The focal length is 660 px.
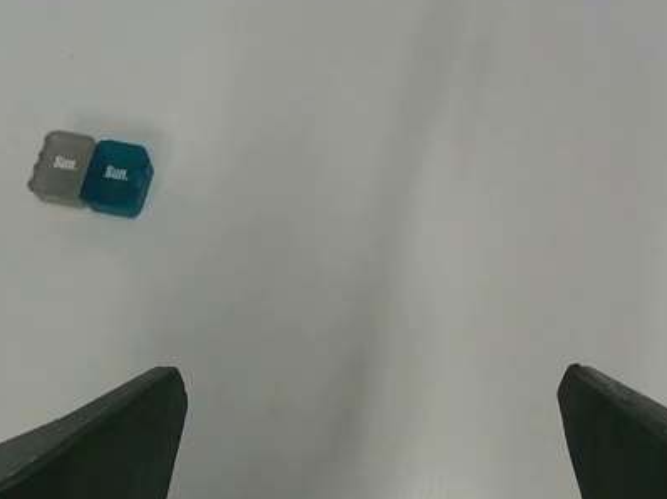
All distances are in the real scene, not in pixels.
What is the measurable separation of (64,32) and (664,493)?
1.420 feet

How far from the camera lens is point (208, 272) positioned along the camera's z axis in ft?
1.212

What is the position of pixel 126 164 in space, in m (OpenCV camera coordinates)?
(-0.113, -0.046, 0.371)

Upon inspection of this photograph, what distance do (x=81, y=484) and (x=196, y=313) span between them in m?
0.264

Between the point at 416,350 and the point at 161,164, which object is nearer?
the point at 416,350

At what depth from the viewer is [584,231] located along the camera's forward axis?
0.384 meters

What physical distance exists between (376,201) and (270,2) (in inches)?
6.13

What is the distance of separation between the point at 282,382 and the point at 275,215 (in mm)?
98

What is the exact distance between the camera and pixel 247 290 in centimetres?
36.6

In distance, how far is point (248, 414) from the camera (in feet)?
1.115

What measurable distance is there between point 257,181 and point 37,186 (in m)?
0.118

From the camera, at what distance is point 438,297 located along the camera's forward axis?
0.367 m

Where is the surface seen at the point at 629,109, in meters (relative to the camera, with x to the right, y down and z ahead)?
(0.191, -0.090, 0.418)

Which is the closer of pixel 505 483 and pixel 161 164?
pixel 505 483

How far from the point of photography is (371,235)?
38.0 centimetres

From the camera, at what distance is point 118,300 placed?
1.187 ft

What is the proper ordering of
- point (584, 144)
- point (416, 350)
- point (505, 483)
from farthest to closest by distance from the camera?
point (584, 144) > point (416, 350) > point (505, 483)

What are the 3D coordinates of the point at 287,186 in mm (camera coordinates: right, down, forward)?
(-26, -36, 390)

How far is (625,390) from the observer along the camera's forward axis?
0.120 metres

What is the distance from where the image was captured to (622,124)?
413 millimetres

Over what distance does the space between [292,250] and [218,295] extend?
0.048 metres

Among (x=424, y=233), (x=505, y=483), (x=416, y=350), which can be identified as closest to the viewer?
(x=505, y=483)

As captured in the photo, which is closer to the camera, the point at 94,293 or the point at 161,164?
the point at 94,293
